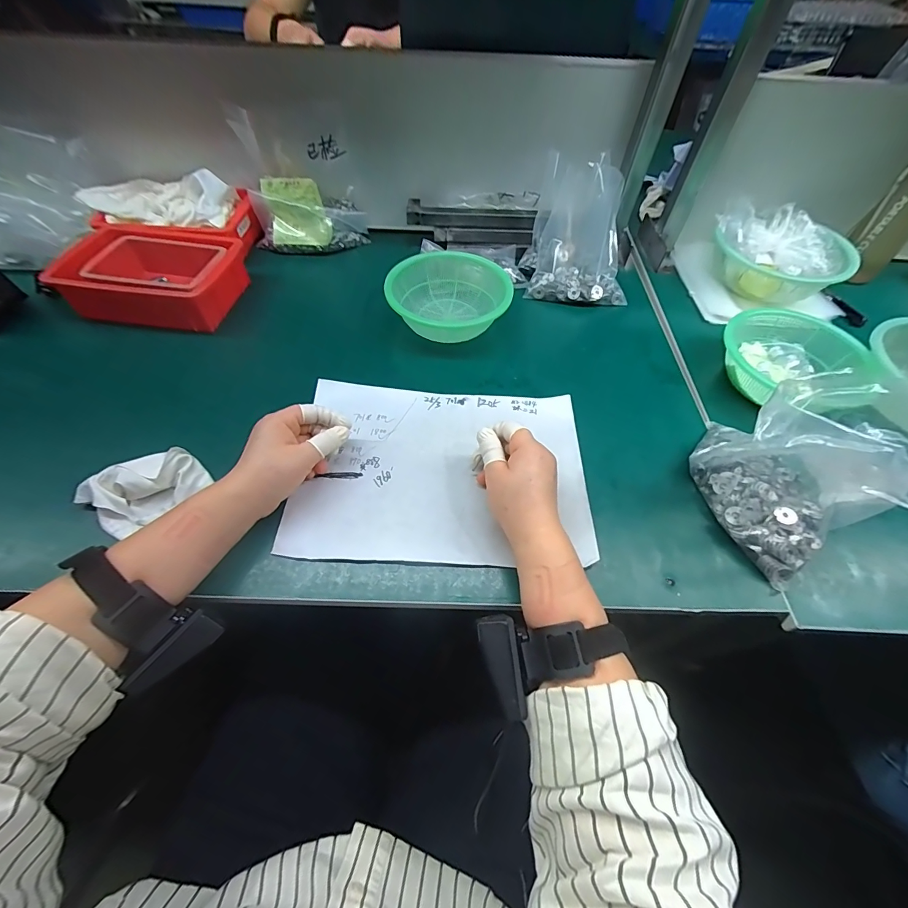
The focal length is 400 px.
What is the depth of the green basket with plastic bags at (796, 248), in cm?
58.5
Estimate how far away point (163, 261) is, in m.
0.535
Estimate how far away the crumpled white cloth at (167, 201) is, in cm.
58.8
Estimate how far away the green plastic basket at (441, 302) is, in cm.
55.6
